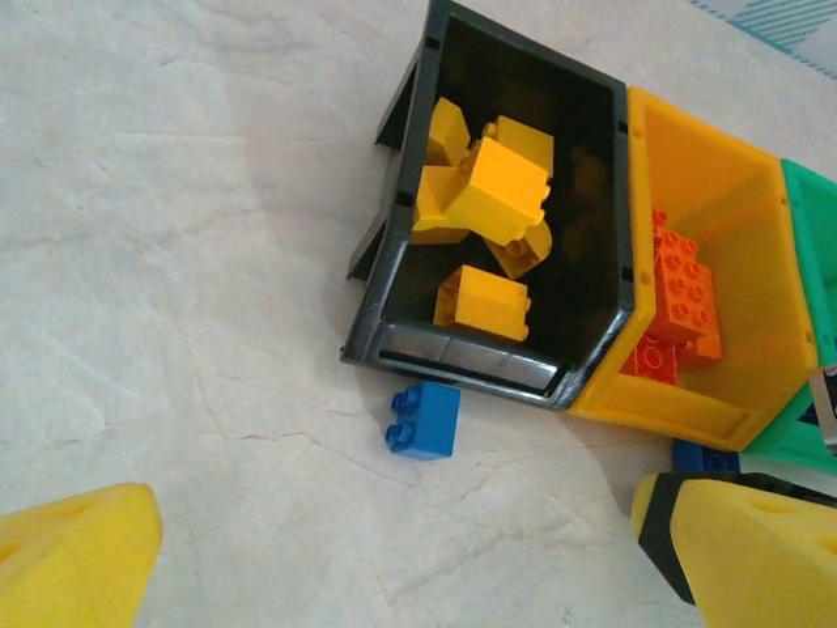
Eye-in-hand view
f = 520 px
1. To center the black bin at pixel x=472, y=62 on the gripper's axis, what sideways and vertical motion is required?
The alignment correction needed for the black bin at pixel x=472, y=62 in the gripper frame is 3.3 cm to the right and 7.4 cm up.
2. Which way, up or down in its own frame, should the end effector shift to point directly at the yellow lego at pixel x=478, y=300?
To aim directly at the yellow lego at pixel x=478, y=300, the end effector must shift, in its own frame, down.
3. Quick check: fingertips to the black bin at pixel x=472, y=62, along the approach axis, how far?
23.9 cm more.
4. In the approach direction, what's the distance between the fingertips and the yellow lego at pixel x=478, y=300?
Roughly 16.7 cm.
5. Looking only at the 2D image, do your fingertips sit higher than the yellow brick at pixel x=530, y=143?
No.
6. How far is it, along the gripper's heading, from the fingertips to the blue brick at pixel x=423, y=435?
Around 11.5 cm forward.
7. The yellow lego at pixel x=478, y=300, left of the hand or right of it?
Should be right.
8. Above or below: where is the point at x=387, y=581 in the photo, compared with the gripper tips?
The point at x=387, y=581 appears below the gripper tips in the photo.
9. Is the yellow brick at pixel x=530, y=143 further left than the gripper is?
No.
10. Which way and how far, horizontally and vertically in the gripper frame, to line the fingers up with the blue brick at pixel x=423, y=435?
The sideways and vertical offset from the gripper's axis to the blue brick at pixel x=423, y=435 is 0.5 cm to the right and 7.6 cm down.
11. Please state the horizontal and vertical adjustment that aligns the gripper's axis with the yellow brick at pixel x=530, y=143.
To center the yellow brick at pixel x=530, y=143 on the tool axis, the gripper moves 7.1 cm to the right and 3.1 cm up.
